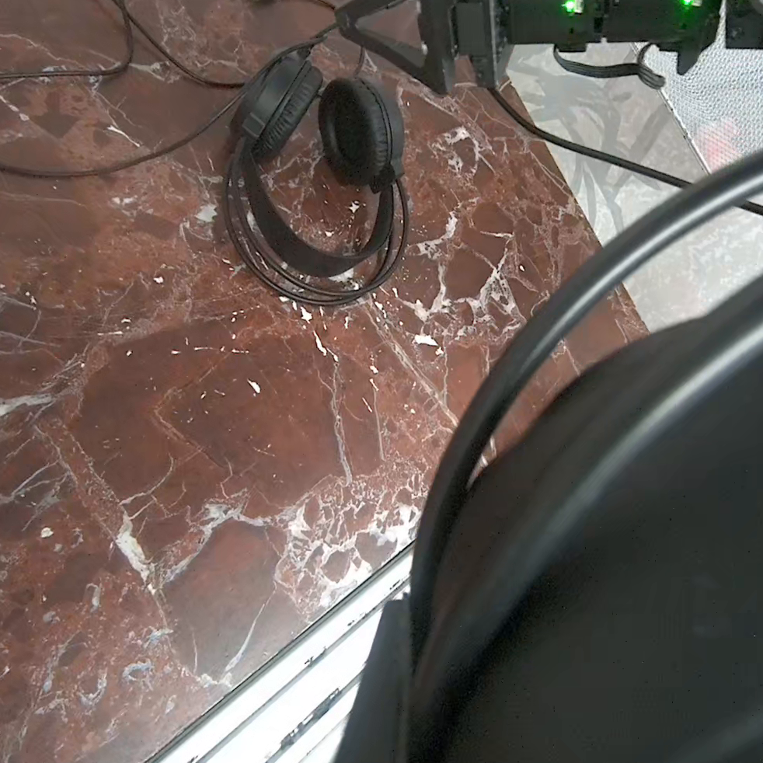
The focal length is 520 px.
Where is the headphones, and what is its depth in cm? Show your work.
Pixel: (358, 111)
Edge pixels: (226, 180), (401, 171)
Size in the image = sqrt((401 - 226)**2 + (180 - 171)**2) = 175 px
Real size ~ 17.2 cm
Depth = focal length * real size / size in the image = 520 * 17.2 / 175 = 51.1 cm
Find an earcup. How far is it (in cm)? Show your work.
Pixel: (290, 111)
Edge pixels: (259, 158), (317, 69)
Size in the image = sqrt((317 - 259)**2 + (158 - 69)**2) = 106 px
Real size ~ 9.3 cm
Depth = focal length * real size / size in the image = 520 * 9.3 / 106 = 45.6 cm
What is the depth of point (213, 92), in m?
0.531
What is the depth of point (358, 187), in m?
0.591
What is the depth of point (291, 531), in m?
0.424
